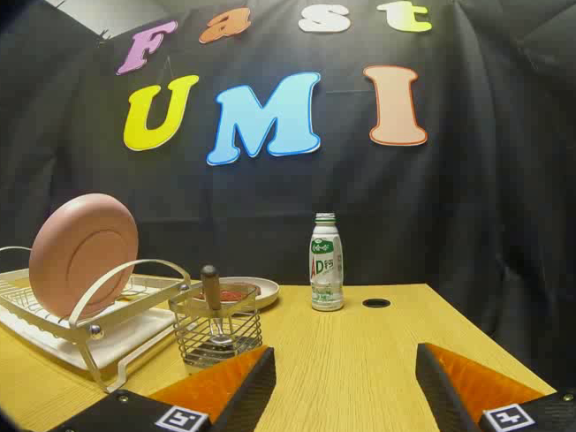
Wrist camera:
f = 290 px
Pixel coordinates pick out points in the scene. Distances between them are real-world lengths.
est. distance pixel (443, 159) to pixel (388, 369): 0.670 metres.
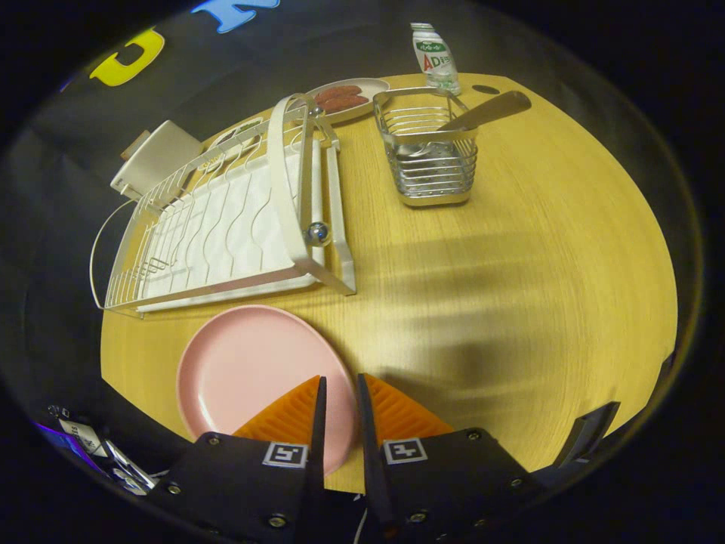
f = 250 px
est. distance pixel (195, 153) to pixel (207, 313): 0.481 metres.
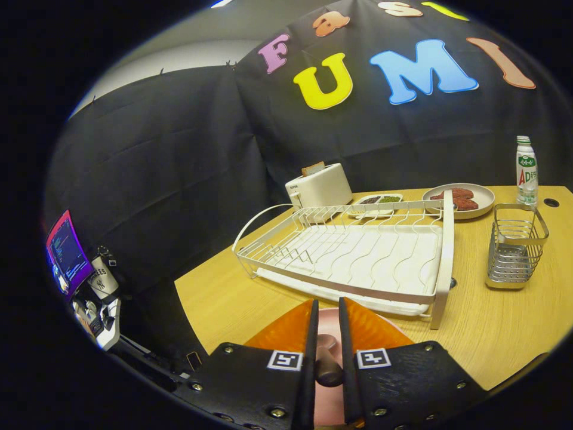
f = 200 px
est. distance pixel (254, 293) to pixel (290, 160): 0.832 metres.
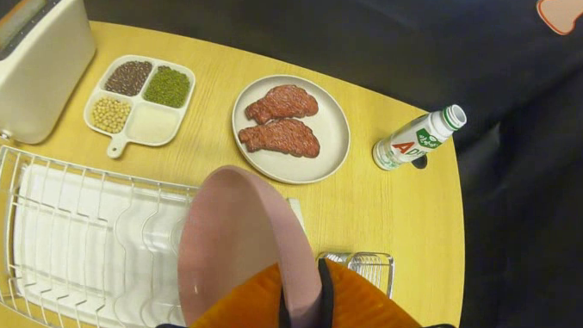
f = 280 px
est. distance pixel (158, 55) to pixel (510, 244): 1.073 metres.
